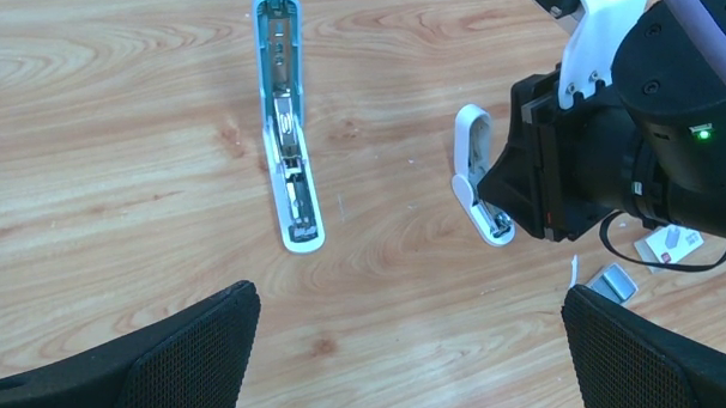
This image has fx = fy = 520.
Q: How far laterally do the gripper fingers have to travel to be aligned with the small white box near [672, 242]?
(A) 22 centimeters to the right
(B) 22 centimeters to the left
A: (A) 22 centimeters to the right
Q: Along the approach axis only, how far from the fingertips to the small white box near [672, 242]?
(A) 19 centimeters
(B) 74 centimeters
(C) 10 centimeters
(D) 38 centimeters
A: (A) 19 centimeters
